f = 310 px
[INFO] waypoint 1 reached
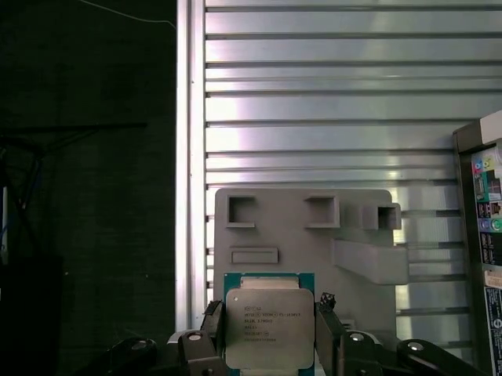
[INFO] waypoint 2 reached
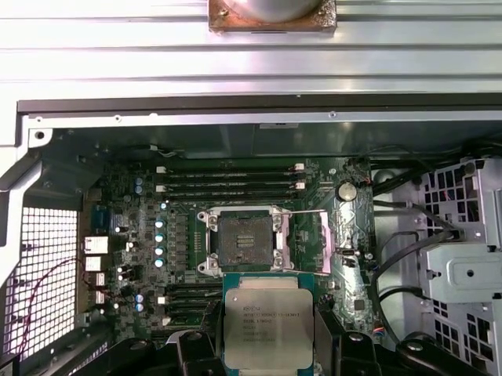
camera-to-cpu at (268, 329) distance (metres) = 0.15
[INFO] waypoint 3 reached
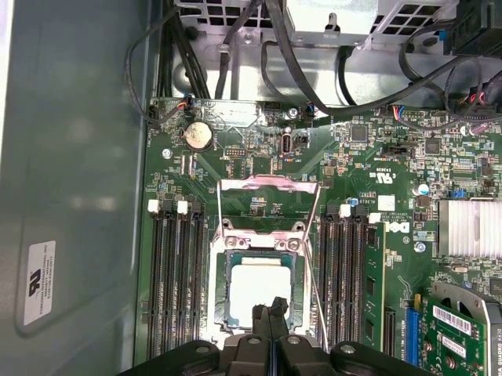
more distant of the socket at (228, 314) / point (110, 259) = socket at (228, 314)
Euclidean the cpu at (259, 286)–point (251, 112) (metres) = 0.13
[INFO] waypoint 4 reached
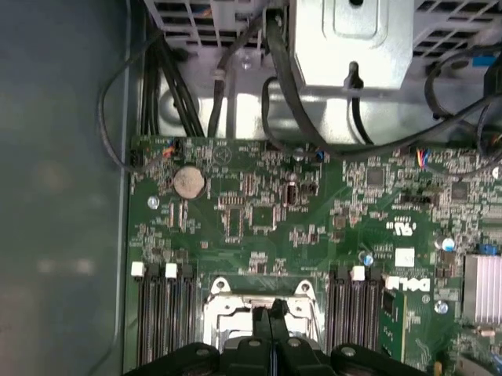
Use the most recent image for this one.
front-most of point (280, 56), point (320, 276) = point (280, 56)
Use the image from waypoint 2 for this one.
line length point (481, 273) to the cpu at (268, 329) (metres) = 0.22
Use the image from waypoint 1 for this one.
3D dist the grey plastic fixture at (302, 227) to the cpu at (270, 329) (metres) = 0.23
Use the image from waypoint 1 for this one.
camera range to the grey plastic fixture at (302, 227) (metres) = 0.37
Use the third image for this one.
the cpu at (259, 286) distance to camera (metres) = 0.23
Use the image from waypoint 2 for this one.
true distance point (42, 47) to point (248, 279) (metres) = 0.40
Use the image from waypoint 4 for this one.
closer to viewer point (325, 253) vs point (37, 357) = point (37, 357)
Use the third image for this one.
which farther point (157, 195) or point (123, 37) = point (157, 195)
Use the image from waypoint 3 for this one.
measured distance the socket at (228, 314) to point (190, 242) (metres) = 0.06
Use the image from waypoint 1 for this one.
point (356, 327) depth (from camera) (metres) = 0.36
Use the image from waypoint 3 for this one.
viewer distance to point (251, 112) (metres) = 0.24
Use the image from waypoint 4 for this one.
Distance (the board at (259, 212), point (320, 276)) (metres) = 0.06
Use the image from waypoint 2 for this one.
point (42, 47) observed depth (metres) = 0.37
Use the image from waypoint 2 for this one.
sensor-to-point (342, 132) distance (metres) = 0.26
